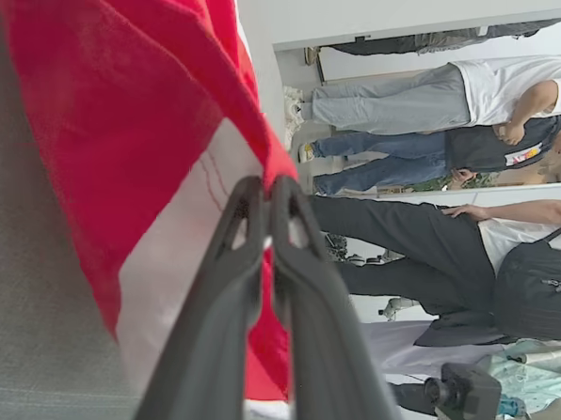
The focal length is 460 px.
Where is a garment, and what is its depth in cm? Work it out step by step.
Location: (444, 275)
Edges: (398, 295), (406, 203)
Span in the image = √((406 - 398)² + (295 - 203)²) = 92 px
Real span ≈ 34.4 cm
Depth = focal length · real span / span in the image = 460 · 34.4 / 92 = 172.0 cm
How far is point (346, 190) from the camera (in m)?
2.455
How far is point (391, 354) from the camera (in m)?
1.829
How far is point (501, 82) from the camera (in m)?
1.764
